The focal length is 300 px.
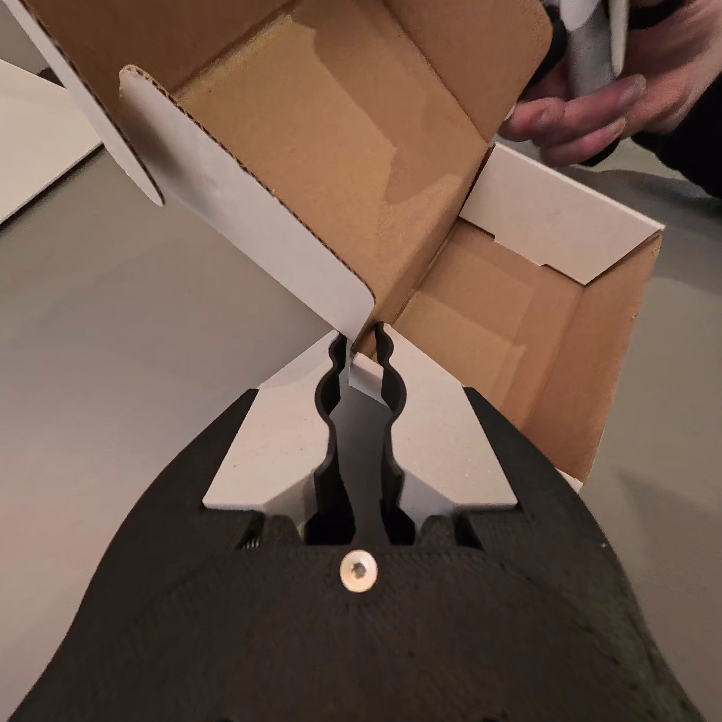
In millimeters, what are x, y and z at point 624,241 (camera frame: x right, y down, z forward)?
(152, -69, 175)

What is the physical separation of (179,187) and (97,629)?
114 mm

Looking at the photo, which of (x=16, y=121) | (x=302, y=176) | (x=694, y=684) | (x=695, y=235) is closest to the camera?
(x=302, y=176)

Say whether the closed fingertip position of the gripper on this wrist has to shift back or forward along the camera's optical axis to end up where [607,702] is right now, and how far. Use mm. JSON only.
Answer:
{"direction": "back", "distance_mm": 114}

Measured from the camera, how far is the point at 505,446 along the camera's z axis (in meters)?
0.07

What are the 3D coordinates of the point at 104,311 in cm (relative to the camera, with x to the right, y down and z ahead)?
(-14.5, -2.8, 17.1)

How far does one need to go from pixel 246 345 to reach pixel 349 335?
0.08 metres

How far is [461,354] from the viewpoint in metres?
0.18

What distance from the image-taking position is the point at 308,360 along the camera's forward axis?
0.11 m

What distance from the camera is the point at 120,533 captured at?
0.06 metres

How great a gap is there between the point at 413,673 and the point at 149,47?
162mm

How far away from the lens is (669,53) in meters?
0.18

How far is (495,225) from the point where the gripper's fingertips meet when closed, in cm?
13.2

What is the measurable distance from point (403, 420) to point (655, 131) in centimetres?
31.3

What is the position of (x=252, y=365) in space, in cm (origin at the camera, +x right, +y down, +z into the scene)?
(-6.2, 0.3, 17.2)

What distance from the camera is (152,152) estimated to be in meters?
0.09

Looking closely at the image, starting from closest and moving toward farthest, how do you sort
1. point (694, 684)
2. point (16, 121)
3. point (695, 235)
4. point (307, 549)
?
point (307, 549)
point (694, 684)
point (16, 121)
point (695, 235)

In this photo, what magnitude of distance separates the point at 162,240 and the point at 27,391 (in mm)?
108

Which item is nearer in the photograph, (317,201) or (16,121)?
(317,201)

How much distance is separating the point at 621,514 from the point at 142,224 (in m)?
0.34

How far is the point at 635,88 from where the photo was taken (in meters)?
0.18

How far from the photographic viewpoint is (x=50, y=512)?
0.14 m

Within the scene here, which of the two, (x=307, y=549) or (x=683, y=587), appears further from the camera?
(x=683, y=587)

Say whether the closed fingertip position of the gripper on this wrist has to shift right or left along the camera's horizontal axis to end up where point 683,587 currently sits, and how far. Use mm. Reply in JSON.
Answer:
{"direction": "right", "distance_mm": 174}

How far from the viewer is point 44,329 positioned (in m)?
0.16

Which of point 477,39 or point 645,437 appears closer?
point 477,39

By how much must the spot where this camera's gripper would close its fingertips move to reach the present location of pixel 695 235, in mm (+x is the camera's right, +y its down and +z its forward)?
(296, -96, 117)
